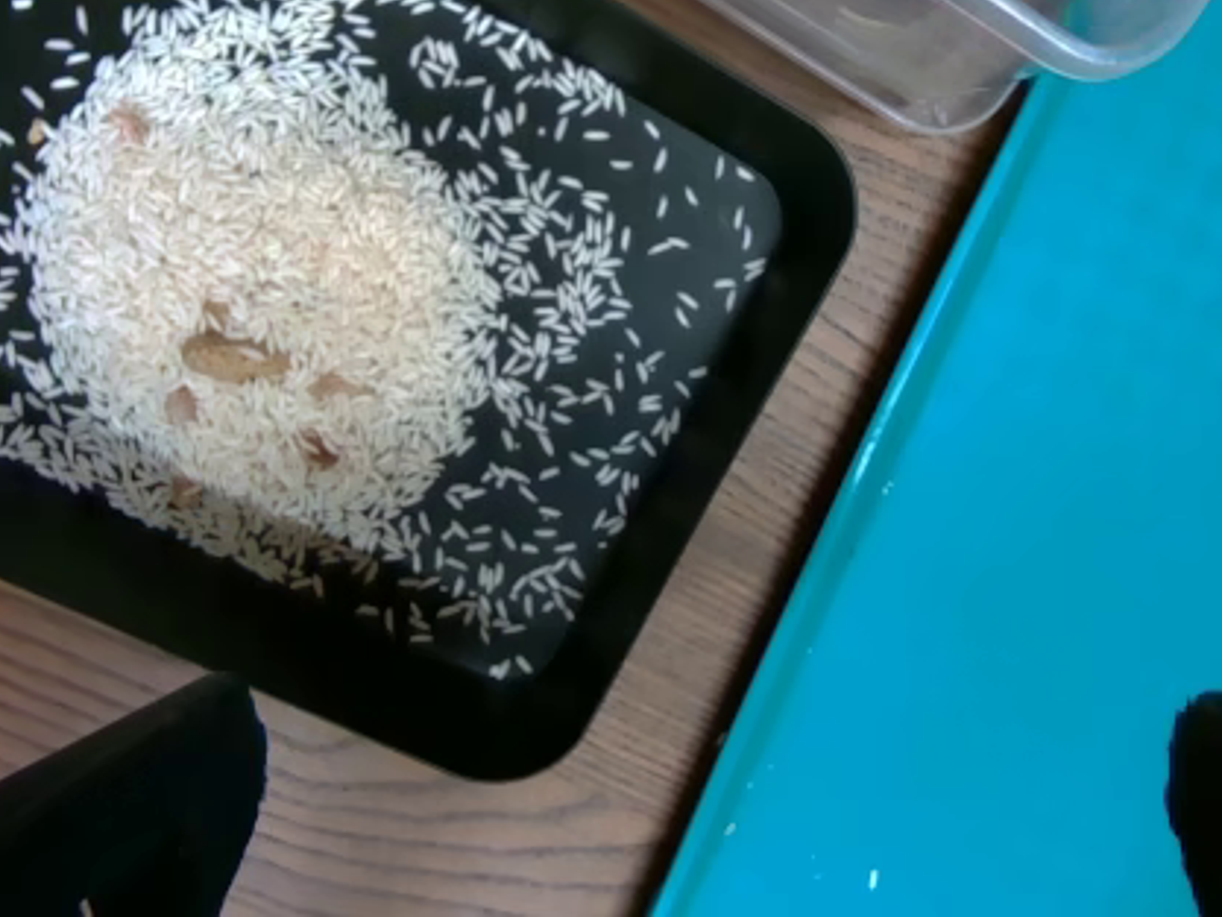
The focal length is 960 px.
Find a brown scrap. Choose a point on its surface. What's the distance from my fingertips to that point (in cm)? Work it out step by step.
Where the fingertips would meet: at (712, 729), depth ≈ 9.5 cm
Brown scrap: at (227, 358), depth ≈ 25.2 cm
Ahead = object depth - fingertip depth = 25.2 - 9.5 = 15.7 cm
Right of the fingertips ≈ -13.0 cm
Down from the fingertips ≈ -4.3 cm
Distance = √(ahead² + right² + down²) = √(15.7² + (-13.0)² + (-4.3)²) = 20.8 cm
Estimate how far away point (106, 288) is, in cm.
24.6
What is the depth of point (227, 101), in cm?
24.5
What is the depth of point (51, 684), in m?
0.260
